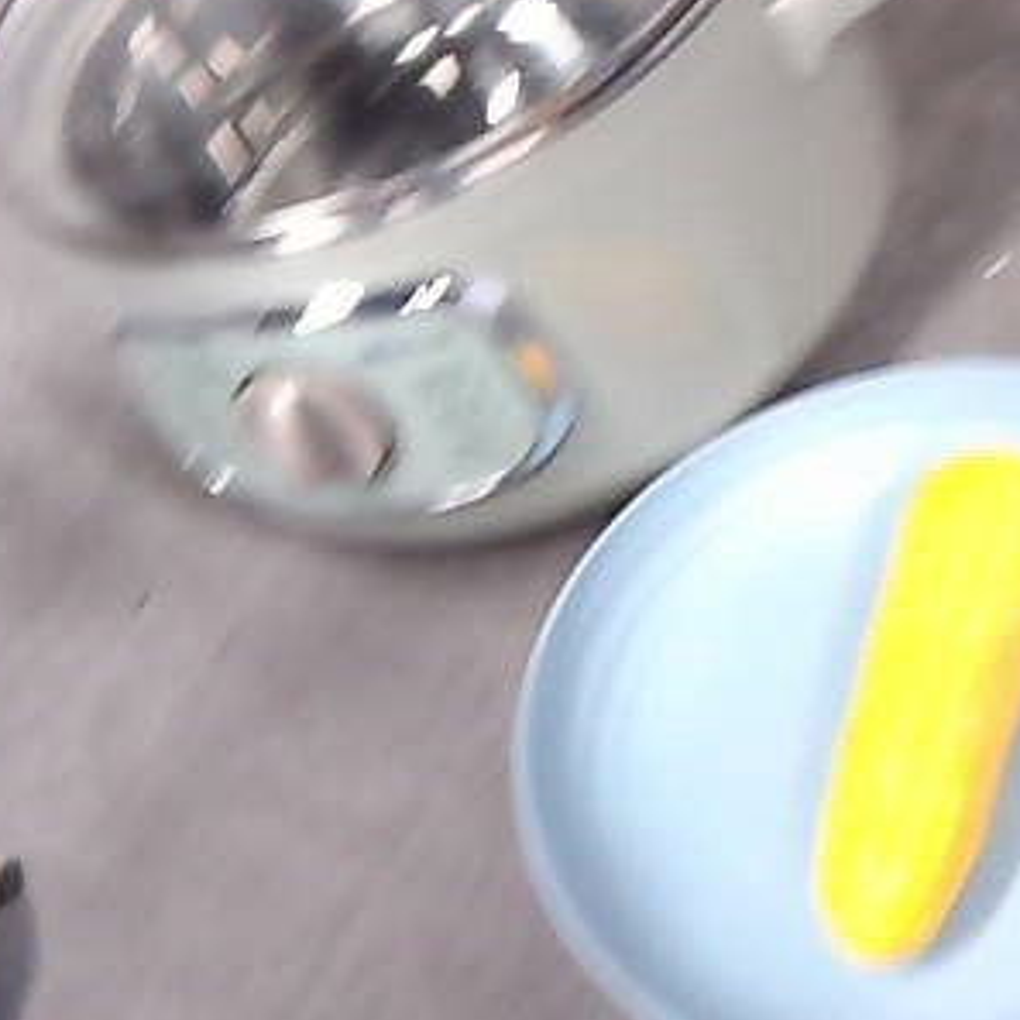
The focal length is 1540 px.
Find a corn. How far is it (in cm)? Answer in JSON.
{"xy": [980, 564], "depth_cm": 35.5}
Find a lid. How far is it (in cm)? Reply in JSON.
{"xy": [338, 5], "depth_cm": 50.6}
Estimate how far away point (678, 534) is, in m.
0.42
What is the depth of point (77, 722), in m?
0.48
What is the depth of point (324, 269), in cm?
35.8
